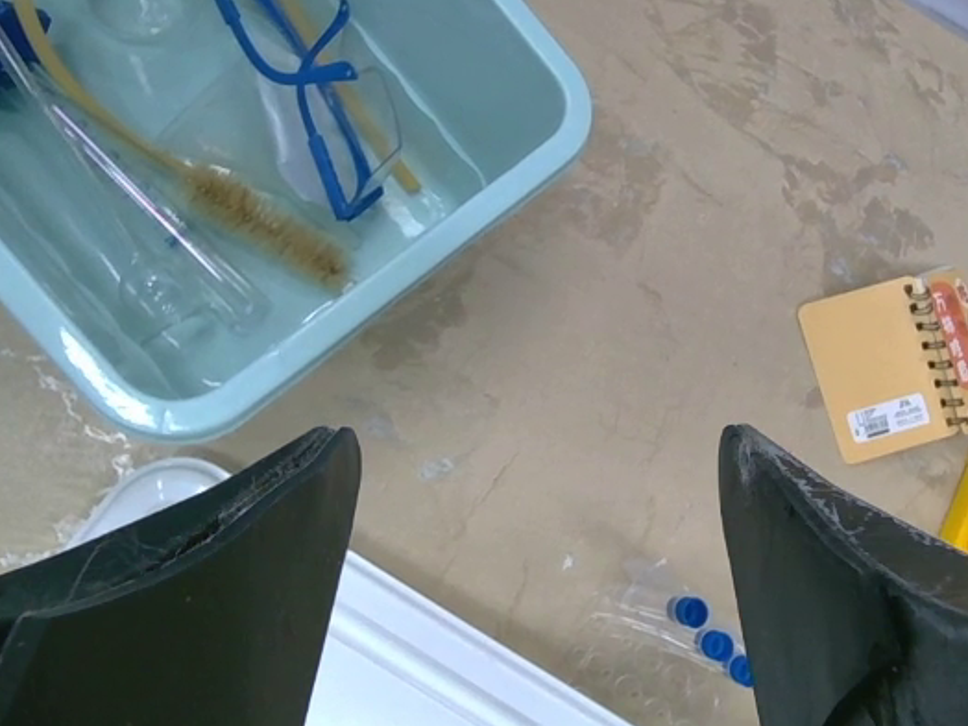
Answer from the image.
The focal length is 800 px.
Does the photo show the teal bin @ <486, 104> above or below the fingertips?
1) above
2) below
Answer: 1) above
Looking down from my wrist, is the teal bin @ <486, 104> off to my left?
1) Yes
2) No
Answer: 1) Yes
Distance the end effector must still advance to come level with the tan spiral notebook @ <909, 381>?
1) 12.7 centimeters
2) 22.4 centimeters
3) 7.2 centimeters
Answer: 2) 22.4 centimeters
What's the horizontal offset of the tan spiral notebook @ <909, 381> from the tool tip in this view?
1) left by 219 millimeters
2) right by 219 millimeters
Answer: 2) right by 219 millimeters
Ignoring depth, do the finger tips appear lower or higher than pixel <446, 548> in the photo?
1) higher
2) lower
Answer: 1) higher
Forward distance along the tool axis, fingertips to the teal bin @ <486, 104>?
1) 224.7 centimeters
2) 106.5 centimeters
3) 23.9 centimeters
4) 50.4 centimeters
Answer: 3) 23.9 centimeters
